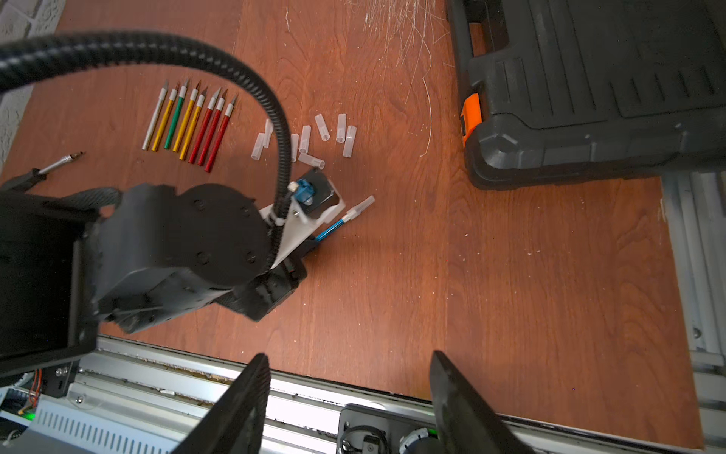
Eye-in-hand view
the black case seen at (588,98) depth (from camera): 239 millimeters
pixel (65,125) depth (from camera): 497 millimeters
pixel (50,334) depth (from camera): 120 millimeters
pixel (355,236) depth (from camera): 338 millimeters
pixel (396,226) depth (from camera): 331 millimeters
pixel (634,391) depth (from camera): 252 millimeters
